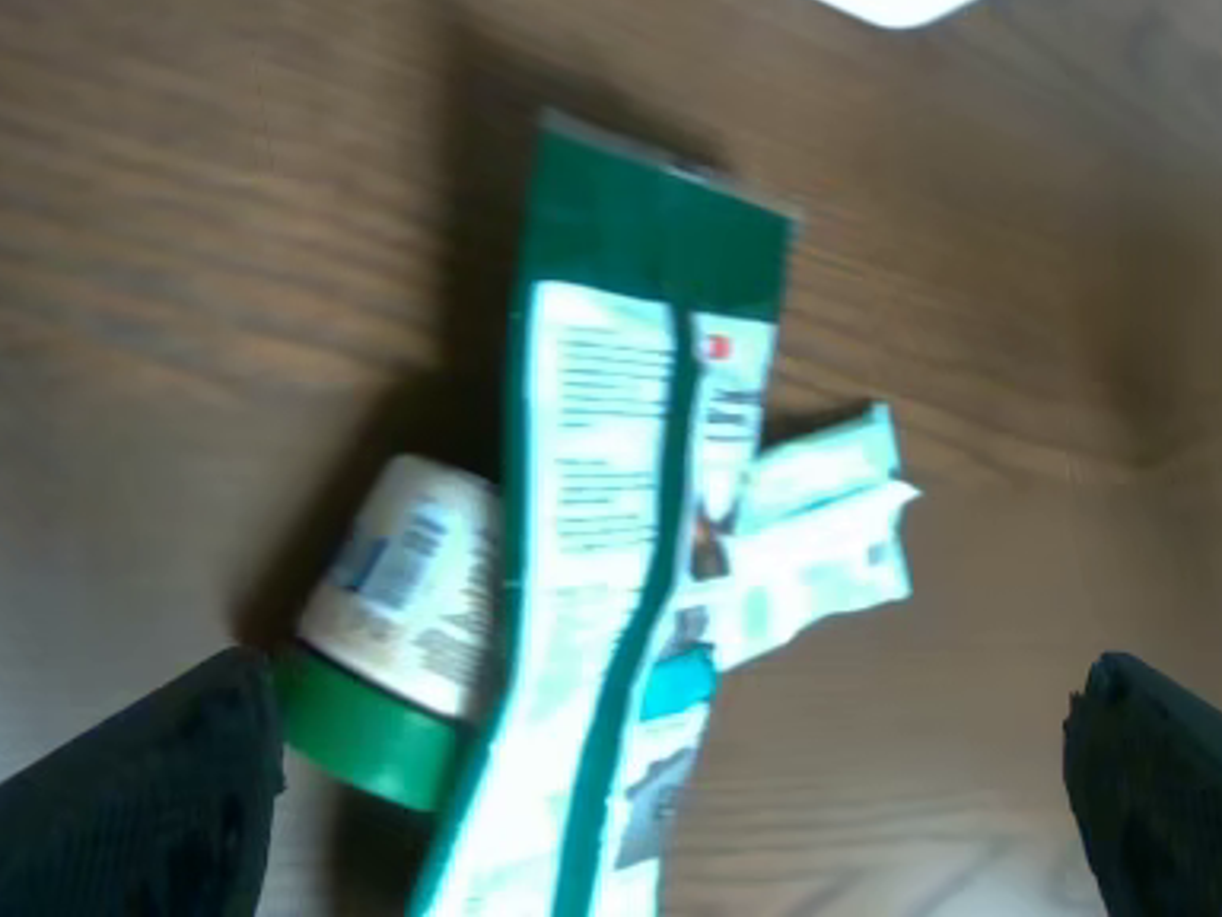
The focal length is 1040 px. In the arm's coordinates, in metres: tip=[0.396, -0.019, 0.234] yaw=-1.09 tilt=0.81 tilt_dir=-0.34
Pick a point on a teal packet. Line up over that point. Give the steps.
Teal packet: at (647, 294)
Where the gripper would land: (129, 500)
Offset right in the picture ≈ 0.120 m
Offset up in the picture ≈ 0.060 m
Picture right, in the arm's axes = (cos(yaw), sin(yaw)) = (cos(-1.09), sin(-1.09)) = (0.462, -0.887)
Picture up, in the arm's axes = (-sin(yaw), cos(yaw)) = (0.887, 0.462)
Move = offset right × picture right + offset up × picture up = 0.120 × (0.462, -0.887) + 0.060 × (0.887, 0.462) = (0.109, -0.079) m
Target = tip + move = (0.396, -0.019) + (0.109, -0.079) = (0.505, -0.098) m
Length of the move = √(0.109² + (-0.079)²) = 0.135 m
Lined up before the move (within 0.02 m)? 0.135 ≥ 0.02, so no
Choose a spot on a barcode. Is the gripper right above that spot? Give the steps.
Barcode: at (408, 555)
Where the gripper would land: (129, 500)
Offset right in the picture ≈ 0.059 m
Offset up in the picture ≈ -0.013 m
Picture right, in the arm's axes = (cos(yaw), sin(yaw)) = (cos(-1.09), sin(-1.09)) = (0.462, -0.887)
Picture up, in the arm's axes = (-sin(yaw), cos(yaw)) = (0.887, 0.462)
Move = offset right × picture right + offset up × picture up = 0.059 × (0.462, -0.887) + (-0.013) × (0.887, 0.462) = (0.016, -0.058) m
Target = tip + move = (0.396, -0.019) + (0.016, -0.058) = (0.412, -0.077) m
Length of the move = √(0.016² + (-0.058)²) = 0.060 m
Lined up (within 0.02 m)? 0.060 ≥ 0.02, so no
